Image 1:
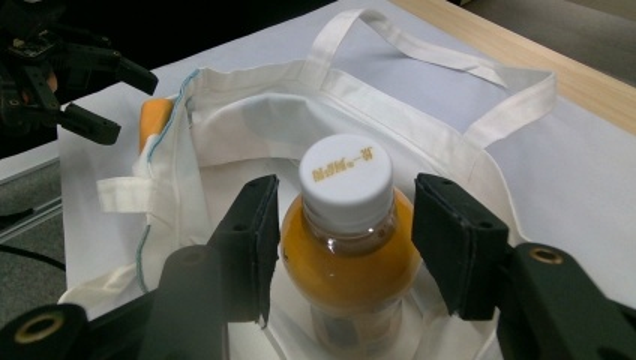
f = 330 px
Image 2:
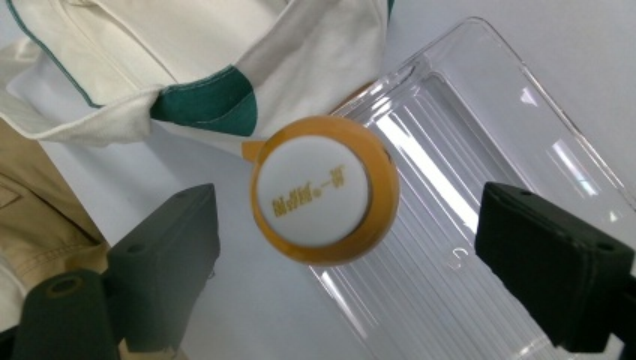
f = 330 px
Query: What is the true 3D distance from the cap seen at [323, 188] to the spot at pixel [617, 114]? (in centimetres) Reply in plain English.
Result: Taking depth into account, the cap seen at [323, 188] and the spot at pixel [617, 114] are 27.2 cm apart.
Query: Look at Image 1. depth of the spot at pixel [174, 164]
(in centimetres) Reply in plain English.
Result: Along the camera's viewing axis, the spot at pixel [174, 164] is 24.4 cm out.
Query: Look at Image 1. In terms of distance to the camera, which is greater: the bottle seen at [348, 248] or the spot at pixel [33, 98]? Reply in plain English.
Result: Comparing how far the bottle seen at [348, 248] and the spot at pixel [33, 98] are from the camera, the farther is the spot at pixel [33, 98].
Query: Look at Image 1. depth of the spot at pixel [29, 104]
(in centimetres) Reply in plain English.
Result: The distance between the camera and the spot at pixel [29, 104] comes out to 24.5 cm.
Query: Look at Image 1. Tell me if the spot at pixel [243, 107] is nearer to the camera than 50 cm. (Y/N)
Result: Y.
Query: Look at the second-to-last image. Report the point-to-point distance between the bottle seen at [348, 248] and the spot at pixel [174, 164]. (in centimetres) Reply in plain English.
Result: As the crow flies, the bottle seen at [348, 248] to the spot at pixel [174, 164] is 19.4 cm.
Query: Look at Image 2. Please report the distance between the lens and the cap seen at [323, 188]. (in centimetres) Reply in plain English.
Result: The cap seen at [323, 188] has a depth from the camera of 8.7 cm.
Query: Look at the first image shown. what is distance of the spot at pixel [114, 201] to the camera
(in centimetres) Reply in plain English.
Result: The scene depth at the spot at pixel [114, 201] is 21.4 cm.
